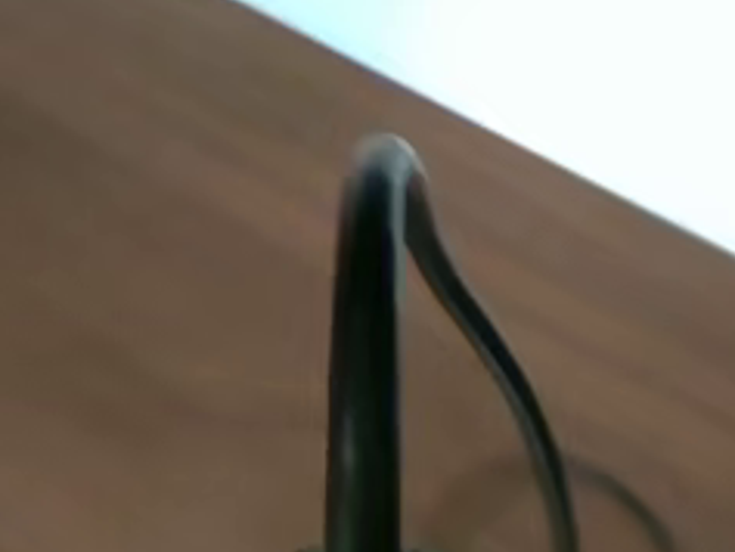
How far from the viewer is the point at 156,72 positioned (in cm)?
67.2

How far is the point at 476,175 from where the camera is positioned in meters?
0.650

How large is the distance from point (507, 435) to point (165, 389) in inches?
7.42

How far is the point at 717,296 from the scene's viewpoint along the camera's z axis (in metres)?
0.620

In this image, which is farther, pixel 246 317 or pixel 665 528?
pixel 246 317

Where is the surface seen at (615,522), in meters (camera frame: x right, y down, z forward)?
(0.132, 0.130, 0.538)

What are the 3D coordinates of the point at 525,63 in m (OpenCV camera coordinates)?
(0.097, -0.130, 0.611)

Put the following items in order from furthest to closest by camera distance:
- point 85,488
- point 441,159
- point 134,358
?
point 441,159 → point 134,358 → point 85,488

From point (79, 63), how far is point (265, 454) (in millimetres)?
303

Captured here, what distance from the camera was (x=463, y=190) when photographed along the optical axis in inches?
25.34

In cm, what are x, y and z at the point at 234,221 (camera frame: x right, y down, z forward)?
(-8.1, -3.3, 61.4)

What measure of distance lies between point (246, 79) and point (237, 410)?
24.1cm

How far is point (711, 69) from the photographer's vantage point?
53.9 centimetres

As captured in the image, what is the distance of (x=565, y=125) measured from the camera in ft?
2.072

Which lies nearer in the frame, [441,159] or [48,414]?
[48,414]

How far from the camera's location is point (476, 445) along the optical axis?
554 mm

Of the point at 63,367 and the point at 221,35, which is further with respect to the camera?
the point at 221,35

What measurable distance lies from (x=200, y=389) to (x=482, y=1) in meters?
0.278

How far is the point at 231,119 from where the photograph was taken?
0.657m

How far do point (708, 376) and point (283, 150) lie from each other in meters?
0.295

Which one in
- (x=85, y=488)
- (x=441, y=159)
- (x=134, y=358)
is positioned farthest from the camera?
(x=441, y=159)

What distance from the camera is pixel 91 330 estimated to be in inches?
22.33

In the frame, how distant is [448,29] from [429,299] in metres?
0.170
